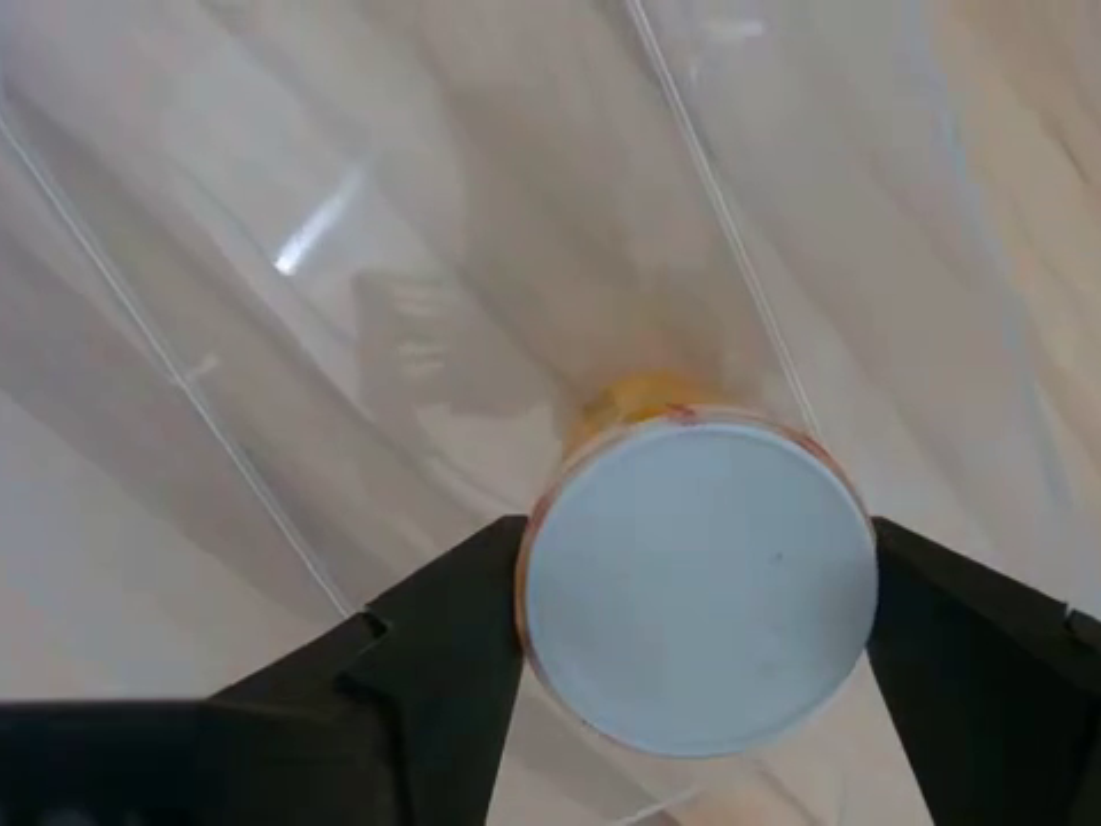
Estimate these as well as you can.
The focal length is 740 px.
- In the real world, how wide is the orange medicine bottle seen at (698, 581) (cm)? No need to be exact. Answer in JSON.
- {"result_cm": 5}
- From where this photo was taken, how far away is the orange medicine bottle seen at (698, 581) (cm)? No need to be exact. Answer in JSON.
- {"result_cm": 9}
